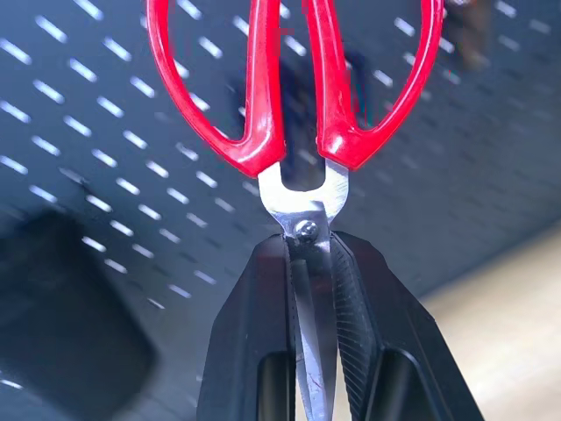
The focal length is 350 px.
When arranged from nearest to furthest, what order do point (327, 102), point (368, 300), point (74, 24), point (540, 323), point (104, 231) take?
point (368, 300)
point (327, 102)
point (74, 24)
point (104, 231)
point (540, 323)

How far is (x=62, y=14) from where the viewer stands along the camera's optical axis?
18.3cm

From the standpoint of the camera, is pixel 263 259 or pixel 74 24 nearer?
pixel 263 259

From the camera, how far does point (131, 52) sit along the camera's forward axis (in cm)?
19.7

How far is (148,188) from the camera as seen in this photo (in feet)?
0.764

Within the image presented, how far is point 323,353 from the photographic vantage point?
0.095 metres

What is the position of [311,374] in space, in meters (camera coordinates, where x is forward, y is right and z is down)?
(0.095, 0.009, 0.045)

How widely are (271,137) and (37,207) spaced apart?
0.211m

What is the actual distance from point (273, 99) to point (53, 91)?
0.177m

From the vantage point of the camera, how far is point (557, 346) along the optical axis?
0.878 feet

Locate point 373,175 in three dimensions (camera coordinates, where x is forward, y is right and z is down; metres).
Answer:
(0.274, 0.074, -0.028)

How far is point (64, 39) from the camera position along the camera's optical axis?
188 millimetres

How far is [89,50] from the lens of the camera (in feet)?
0.633

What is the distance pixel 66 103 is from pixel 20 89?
0.024 metres

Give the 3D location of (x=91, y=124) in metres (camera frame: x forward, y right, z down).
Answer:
(0.210, -0.115, -0.054)

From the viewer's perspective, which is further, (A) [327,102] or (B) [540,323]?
(B) [540,323]

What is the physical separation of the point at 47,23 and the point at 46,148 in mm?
71

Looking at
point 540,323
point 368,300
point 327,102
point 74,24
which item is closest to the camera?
point 368,300

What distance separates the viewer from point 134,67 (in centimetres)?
20.1

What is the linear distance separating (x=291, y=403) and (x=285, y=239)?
43 mm

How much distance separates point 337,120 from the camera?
8.8 cm

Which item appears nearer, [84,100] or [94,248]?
[84,100]

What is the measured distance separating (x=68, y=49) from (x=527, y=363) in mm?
385
